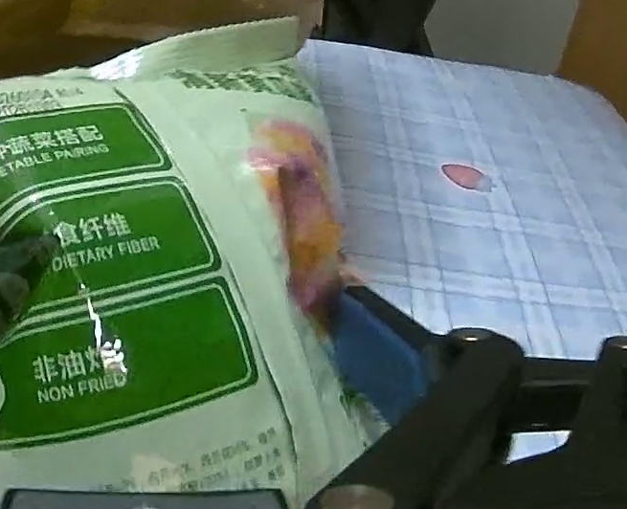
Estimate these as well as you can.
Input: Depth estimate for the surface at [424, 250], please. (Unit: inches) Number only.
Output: 12.5
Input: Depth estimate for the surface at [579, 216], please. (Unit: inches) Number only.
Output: 14.4
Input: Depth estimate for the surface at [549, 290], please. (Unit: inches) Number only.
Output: 12.2
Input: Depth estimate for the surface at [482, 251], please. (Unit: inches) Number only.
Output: 12.8
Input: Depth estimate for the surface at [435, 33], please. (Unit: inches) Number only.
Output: 51.0
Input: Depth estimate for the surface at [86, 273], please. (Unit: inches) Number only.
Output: 4.4
